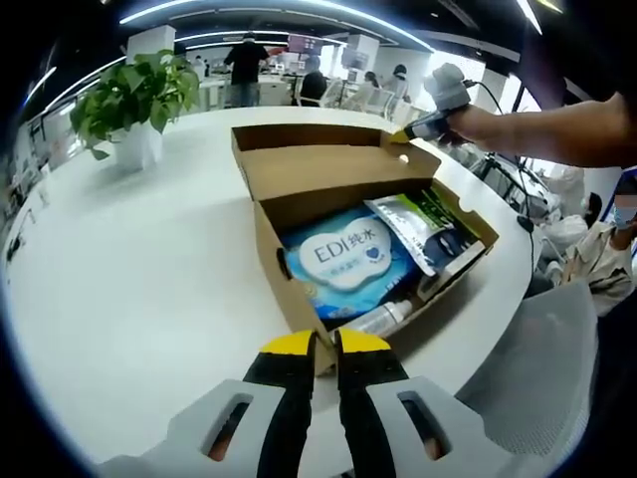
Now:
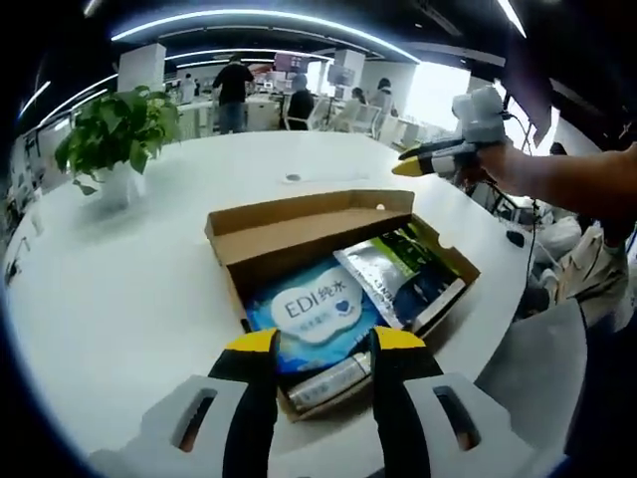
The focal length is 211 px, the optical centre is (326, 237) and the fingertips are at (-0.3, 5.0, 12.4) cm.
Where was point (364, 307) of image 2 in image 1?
[393, 256]
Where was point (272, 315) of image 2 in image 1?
[300, 260]
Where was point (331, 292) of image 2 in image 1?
[361, 239]
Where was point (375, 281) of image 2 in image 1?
[405, 230]
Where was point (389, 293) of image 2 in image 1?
[419, 242]
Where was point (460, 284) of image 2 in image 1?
[480, 246]
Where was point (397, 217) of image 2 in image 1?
[420, 178]
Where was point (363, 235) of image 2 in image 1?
[391, 189]
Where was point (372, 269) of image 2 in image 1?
[401, 219]
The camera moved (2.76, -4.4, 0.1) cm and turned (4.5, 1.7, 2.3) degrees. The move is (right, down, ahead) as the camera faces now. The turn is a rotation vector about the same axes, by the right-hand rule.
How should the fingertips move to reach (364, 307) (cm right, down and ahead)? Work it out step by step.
In image 1: (393, 256)
Lens distortion: too large to triangulate
Estimated depth ≈ 23.2 cm
Right of the camera ≈ 4.5 cm
Down from the camera ≈ 8.1 cm
From the fingertips = (right, down, depth) - fingertips = (4.5, 8.1, 23.2) - (-0.3, 5.0, 12.4) = (4.8, 3.1, 10.8) cm
Between the fingers? no
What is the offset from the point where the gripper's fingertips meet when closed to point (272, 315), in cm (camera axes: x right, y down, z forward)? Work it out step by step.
In image 1: (300, 260)
Lens distortion: too large to triangulate
Estimated depth ≈ 21.6 cm
Right of the camera ≈ -6.0 cm
Down from the camera ≈ 8.6 cm
From the fingertips = (right, down, depth) - fingertips = (-6.0, 8.6, 21.6) - (-0.3, 5.0, 12.4) = (-5.7, 3.6, 9.2) cm
Between the fingers? no
